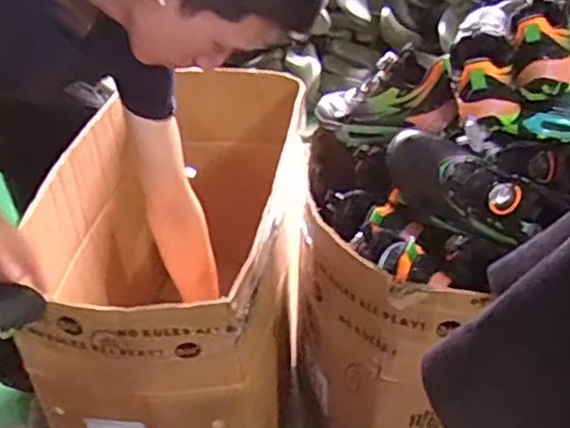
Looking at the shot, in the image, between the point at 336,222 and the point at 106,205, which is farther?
the point at 106,205

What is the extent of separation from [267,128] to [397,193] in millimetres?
549

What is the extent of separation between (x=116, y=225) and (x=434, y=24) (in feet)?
5.016

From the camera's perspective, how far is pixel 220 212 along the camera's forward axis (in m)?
1.556

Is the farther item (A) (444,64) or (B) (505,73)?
(A) (444,64)

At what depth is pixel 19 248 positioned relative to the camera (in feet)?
2.257

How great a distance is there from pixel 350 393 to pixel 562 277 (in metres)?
0.852

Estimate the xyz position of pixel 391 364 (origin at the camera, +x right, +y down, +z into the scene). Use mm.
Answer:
(145, 206, 920)

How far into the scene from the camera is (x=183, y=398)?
37.79 inches

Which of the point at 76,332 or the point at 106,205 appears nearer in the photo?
the point at 76,332

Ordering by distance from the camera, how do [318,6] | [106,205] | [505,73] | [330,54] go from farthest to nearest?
[330,54]
[106,205]
[505,73]
[318,6]

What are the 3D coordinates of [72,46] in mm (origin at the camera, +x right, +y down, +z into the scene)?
(-267, -211, 882)

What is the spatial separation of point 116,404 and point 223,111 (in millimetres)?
657

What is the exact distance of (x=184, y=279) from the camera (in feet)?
3.552

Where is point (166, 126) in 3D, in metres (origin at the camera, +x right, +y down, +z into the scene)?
(-0.170, -0.124, 0.994)

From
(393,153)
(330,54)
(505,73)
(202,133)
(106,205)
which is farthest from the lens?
(330,54)

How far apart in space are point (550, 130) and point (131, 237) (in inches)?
31.09

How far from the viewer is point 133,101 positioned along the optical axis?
3.200ft

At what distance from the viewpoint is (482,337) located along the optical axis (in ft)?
0.644

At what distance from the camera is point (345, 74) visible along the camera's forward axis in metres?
2.315

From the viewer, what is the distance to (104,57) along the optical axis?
36.37 inches

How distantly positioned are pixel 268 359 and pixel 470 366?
0.859 m

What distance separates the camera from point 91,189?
1.278m
